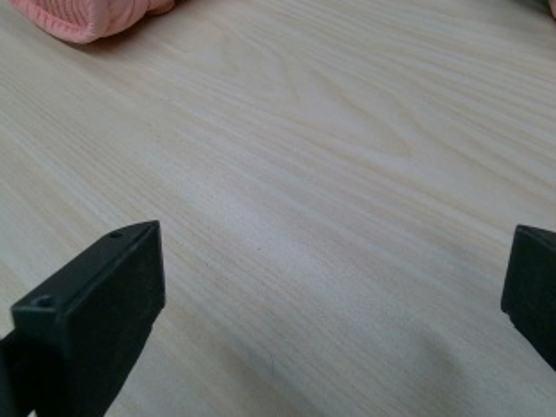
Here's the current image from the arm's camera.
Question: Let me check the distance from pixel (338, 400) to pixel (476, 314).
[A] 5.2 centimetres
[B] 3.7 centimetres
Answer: A

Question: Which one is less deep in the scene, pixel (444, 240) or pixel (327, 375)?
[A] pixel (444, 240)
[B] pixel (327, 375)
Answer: B

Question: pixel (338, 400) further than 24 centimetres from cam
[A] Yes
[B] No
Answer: B

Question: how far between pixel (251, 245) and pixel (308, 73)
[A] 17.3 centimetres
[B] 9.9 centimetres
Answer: B

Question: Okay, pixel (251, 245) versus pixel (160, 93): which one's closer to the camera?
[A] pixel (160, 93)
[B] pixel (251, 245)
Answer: B

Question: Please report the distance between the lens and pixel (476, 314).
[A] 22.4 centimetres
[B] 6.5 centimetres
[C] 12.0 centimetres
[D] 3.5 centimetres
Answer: C

